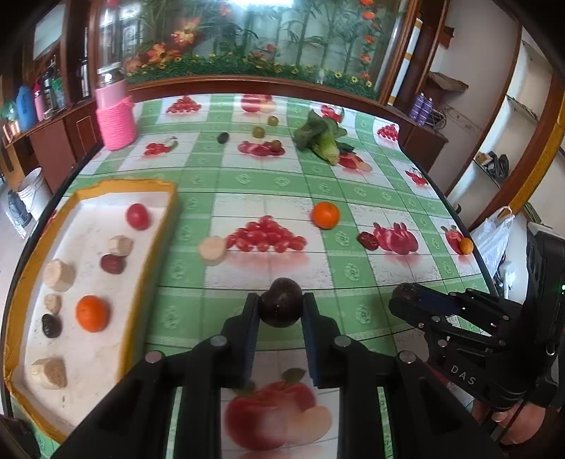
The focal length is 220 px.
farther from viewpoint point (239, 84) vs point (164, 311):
Point (239, 84).
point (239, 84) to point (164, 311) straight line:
115.4 cm.
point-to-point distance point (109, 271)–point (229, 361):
19.1 cm.
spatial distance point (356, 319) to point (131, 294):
23.0 cm.
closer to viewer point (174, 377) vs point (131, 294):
Point (174, 377).
